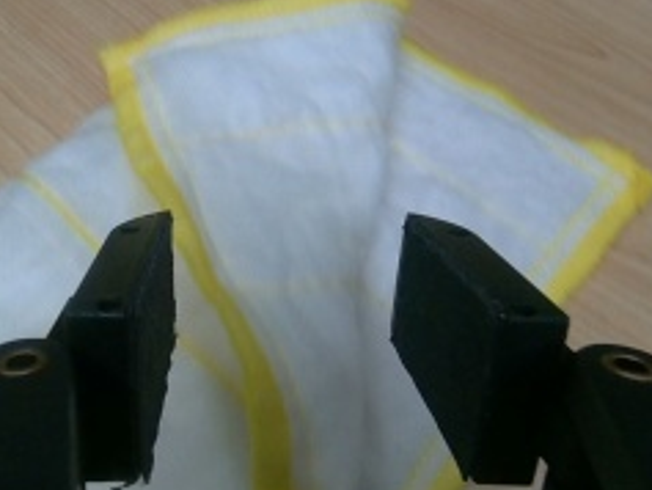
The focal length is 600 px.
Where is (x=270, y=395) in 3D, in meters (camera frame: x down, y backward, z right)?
(0.033, -0.133, -0.013)

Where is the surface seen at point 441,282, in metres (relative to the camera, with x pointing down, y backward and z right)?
(0.005, -0.084, 0.015)

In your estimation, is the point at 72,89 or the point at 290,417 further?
the point at 72,89

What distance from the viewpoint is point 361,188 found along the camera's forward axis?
0.549 ft

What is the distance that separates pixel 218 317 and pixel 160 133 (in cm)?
5.1

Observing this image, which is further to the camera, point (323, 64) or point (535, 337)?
point (323, 64)

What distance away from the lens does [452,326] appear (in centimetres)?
8.1

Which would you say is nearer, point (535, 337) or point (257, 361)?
point (535, 337)

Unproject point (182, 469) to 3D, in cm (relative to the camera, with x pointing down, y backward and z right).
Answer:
(5.0, -13.1, -3.2)

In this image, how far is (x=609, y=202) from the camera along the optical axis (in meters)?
0.19

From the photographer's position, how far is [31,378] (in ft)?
0.20

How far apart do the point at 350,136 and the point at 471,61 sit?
0.07 metres

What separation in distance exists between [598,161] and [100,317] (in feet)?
0.57

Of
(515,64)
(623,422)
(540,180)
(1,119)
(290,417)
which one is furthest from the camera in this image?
(515,64)

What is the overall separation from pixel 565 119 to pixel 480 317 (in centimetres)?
15.6

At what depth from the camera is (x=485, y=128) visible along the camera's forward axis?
0.654 feet

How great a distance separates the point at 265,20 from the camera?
7.18 inches

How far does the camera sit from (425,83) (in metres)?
0.21

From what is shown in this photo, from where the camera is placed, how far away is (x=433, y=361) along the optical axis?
0.09 meters

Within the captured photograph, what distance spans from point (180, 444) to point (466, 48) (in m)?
0.17

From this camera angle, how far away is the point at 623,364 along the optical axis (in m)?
0.07

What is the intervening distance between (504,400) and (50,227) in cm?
10.7

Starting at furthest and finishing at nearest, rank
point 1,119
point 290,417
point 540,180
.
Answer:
point 540,180 → point 1,119 → point 290,417
